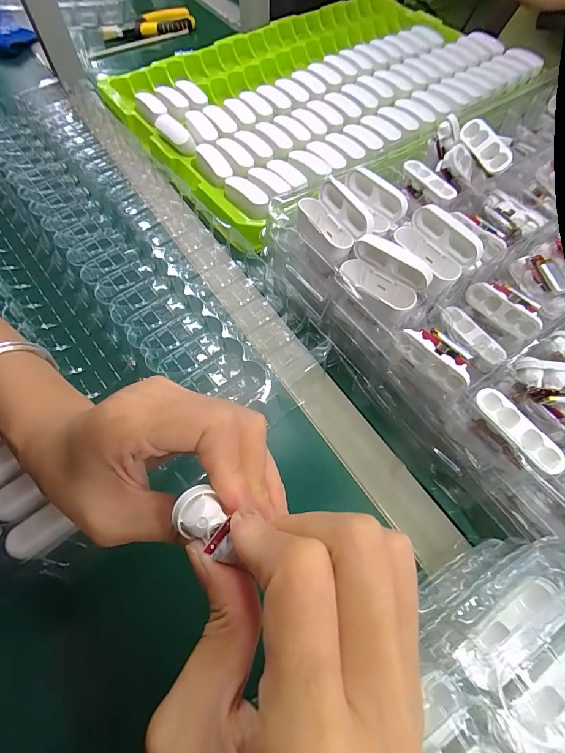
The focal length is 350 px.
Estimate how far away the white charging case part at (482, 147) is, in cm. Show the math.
Edges: (465, 123), (506, 169)
Real span ≈ 5.8 cm
Span in pixels = √((506 − 465)² + (169 − 123)²) = 62 px
Depth = focal length × real span / span in pixels = 350 × 5.8 / 62 = 32.7 cm
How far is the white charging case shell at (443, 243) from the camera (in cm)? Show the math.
Edges: (412, 215), (474, 267)
Real span ≈ 6.7 cm
Span in pixels = √((474 − 412)² + (267 − 215)²) = 81 px
Depth = focal length × real span / span in pixels = 350 × 6.7 / 81 = 29.0 cm
